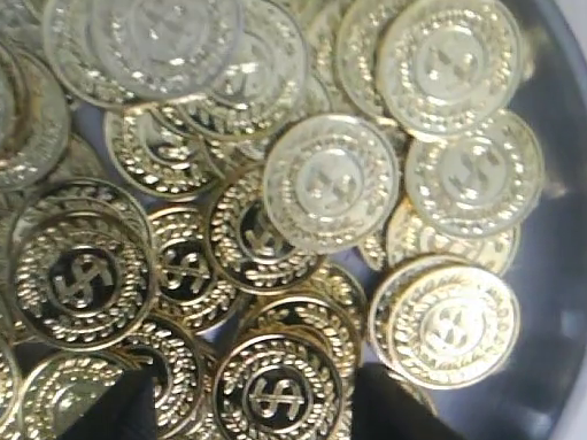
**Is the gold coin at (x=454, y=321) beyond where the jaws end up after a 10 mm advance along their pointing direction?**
yes

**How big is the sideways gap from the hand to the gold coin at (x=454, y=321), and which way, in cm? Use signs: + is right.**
5.2

